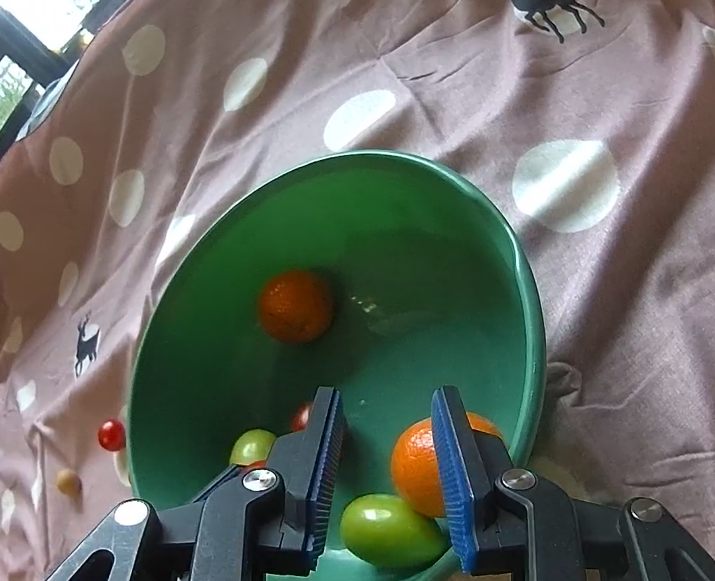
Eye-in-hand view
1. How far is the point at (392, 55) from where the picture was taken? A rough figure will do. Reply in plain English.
The camera sees the point at (392, 55) at a depth of 0.36 meters.
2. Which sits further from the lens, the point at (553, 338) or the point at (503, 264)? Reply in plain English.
Ranking the point at (503, 264) and the point at (553, 338) by depth, the farther comes out as the point at (553, 338).
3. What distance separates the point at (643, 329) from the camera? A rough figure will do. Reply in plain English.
The scene depth at the point at (643, 329) is 0.17 meters.
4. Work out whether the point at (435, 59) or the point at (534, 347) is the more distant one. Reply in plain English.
In this photo, of the point at (435, 59) and the point at (534, 347), the more distant one is the point at (435, 59).
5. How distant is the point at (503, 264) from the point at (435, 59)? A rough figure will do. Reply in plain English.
From the point at (435, 59) to the point at (503, 264) it is 0.26 meters.
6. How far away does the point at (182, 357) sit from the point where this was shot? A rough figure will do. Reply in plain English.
As far as I can tell, the point at (182, 357) is 0.23 meters from the camera.
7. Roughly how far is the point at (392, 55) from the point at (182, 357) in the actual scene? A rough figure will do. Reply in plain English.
The distance from the point at (392, 55) to the point at (182, 357) is 0.31 meters.
